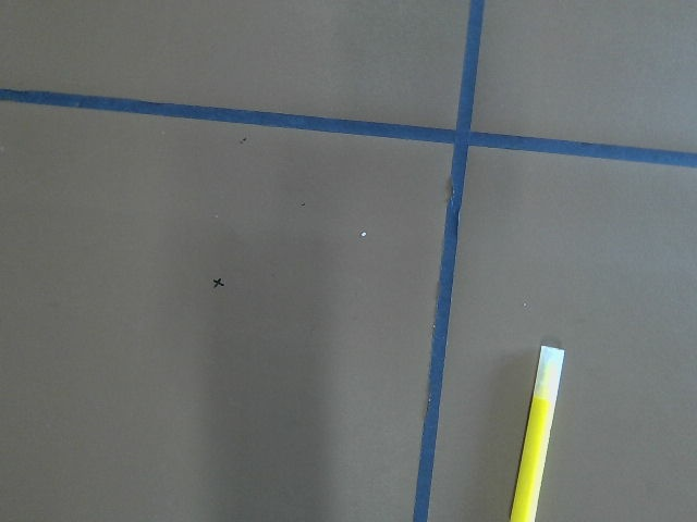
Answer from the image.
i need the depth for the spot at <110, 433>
373mm.

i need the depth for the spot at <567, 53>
363mm.

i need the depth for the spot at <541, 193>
363mm.

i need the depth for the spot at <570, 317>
361mm.

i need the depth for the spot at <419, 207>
366mm.

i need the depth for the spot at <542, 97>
363mm.

